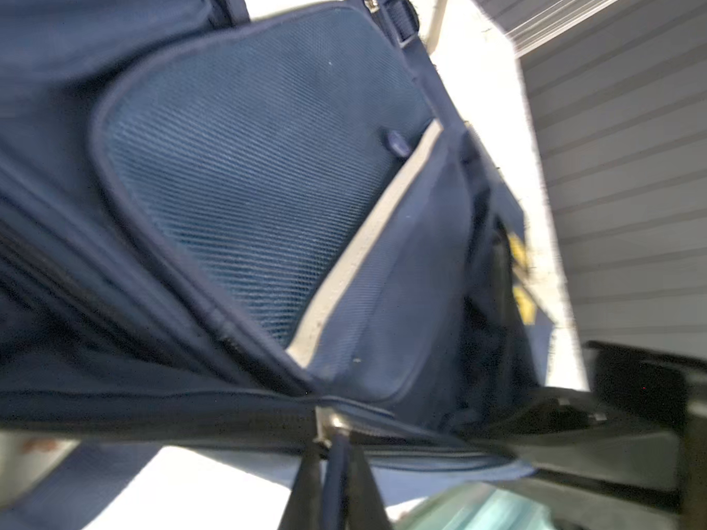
The left/right displacement of the bag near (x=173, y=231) relative to the tool tip is 0.04 metres left.
Judging by the wrist camera, the tool tip reaches alignment with the bag by moving up.
The fingertips would come level with the bag after a forward move of 0.03 metres.
